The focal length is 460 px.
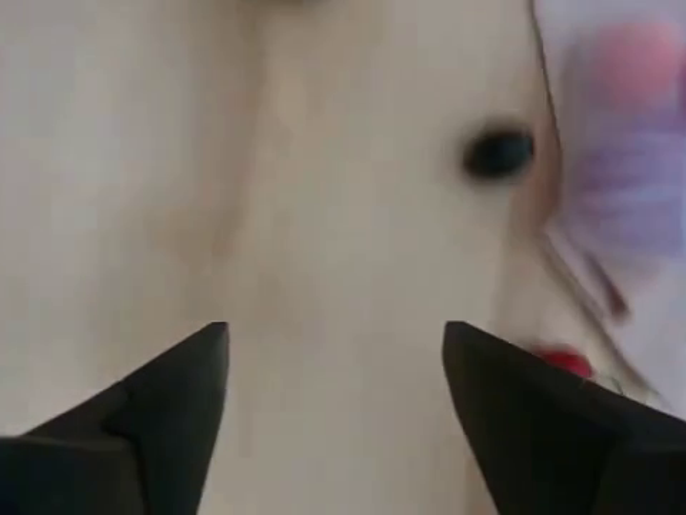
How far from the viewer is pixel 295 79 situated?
0.157 m

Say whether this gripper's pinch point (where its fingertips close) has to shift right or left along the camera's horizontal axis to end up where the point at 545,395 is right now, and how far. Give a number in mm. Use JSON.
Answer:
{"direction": "right", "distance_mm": 30}

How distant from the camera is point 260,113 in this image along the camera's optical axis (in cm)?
15.3

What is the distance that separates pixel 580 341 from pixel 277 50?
0.559 ft

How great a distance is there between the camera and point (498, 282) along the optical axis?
19.1 cm

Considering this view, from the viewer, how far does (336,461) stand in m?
0.168

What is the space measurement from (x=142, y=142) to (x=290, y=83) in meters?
0.053

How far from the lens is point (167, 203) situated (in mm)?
143

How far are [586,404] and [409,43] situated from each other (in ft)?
0.468

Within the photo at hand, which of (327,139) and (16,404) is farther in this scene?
(327,139)

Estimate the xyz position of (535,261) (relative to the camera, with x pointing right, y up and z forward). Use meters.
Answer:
(0.078, -0.002, 0.198)

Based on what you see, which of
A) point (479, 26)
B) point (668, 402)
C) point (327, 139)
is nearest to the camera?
point (327, 139)

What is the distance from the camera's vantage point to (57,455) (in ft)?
0.130

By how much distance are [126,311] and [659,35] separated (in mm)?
212

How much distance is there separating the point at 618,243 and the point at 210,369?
164mm

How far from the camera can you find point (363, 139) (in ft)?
0.549

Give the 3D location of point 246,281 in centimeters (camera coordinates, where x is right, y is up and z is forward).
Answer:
(-3.2, -0.8, 15.3)

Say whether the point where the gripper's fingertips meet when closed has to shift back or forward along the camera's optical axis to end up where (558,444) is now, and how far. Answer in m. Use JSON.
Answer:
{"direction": "back", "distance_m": 0.038}

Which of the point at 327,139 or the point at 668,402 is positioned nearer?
the point at 327,139

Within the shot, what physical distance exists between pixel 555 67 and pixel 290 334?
0.150 m

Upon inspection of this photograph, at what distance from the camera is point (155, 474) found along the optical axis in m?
0.062

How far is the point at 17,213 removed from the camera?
127mm

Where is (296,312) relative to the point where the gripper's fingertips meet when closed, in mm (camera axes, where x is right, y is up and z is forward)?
(-17, 1, 51)

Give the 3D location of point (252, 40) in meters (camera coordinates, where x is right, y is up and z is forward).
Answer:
(-0.030, 0.071, 0.151)

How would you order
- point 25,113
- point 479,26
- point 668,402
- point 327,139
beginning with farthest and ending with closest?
point 668,402 → point 479,26 → point 327,139 → point 25,113

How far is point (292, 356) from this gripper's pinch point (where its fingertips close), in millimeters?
56

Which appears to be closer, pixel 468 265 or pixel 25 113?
pixel 25 113
